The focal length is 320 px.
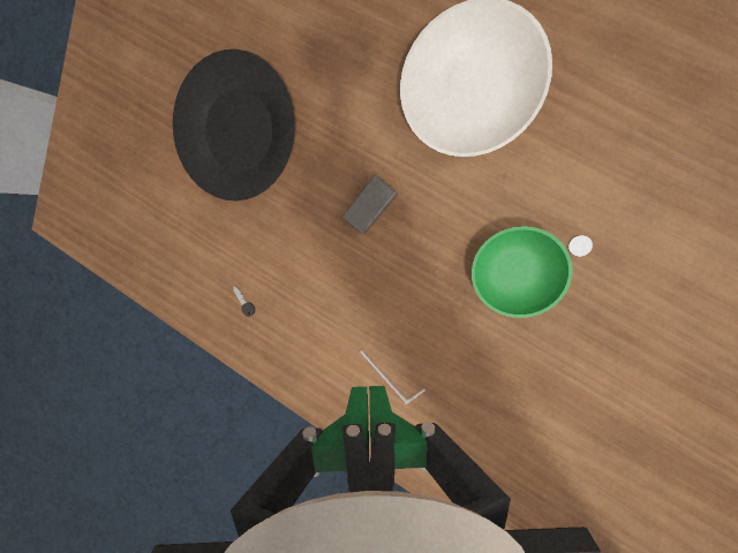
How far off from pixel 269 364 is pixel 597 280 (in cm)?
38.8

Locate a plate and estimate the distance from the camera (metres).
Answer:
(233, 125), 0.370 metres

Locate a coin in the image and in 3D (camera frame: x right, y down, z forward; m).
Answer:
(580, 245), at (0.202, -0.029, 0.302)

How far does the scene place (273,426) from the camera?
1600 millimetres

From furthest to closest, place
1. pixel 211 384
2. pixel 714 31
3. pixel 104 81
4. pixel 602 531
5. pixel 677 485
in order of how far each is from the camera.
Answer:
pixel 211 384
pixel 104 81
pixel 602 531
pixel 677 485
pixel 714 31

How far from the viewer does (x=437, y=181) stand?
0.327 meters

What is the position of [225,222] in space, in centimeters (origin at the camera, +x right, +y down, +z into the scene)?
(-18.2, -6.8, 40.0)

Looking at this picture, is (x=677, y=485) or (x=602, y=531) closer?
(x=677, y=485)

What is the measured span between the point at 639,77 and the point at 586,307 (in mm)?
205

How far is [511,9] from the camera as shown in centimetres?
26.4

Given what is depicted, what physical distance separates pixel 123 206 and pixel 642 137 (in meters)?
0.601

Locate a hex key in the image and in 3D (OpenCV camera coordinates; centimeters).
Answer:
(386,379), at (2.1, 12.3, 37.6)

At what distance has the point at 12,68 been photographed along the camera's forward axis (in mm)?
1634

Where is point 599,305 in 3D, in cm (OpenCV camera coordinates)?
(22.5, 2.9, 30.9)

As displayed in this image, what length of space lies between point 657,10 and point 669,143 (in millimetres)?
107

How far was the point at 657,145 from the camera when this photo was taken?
276 millimetres

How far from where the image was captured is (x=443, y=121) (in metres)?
0.312

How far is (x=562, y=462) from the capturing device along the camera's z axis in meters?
0.344

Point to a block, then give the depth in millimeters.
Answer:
(369, 204), 331 millimeters

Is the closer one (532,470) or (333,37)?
(333,37)

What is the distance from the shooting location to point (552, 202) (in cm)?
30.4

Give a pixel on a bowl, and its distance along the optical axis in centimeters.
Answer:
[521, 272], 31.8 centimeters
